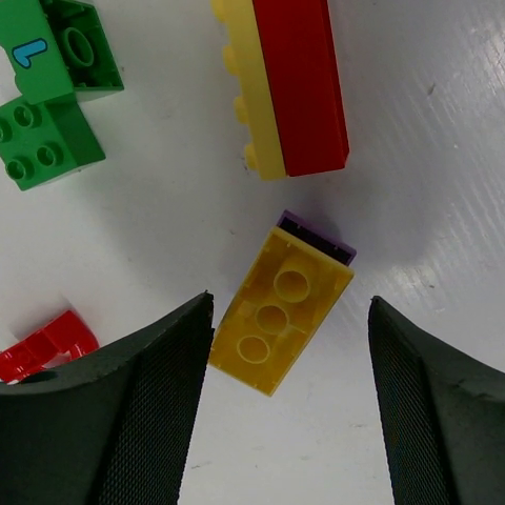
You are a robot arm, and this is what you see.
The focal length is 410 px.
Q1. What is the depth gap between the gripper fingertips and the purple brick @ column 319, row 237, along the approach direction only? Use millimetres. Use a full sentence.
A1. The gripper's remaining advance to be level with the purple brick @ column 319, row 237 is 19 mm.

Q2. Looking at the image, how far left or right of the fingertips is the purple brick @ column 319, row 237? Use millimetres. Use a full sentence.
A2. Measured sideways from the fingers, the position of the purple brick @ column 319, row 237 is 11 mm right.

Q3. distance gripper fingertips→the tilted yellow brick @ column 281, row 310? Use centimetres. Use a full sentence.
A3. Right now, the tilted yellow brick @ column 281, row 310 is 0.5 cm from the gripper tips.

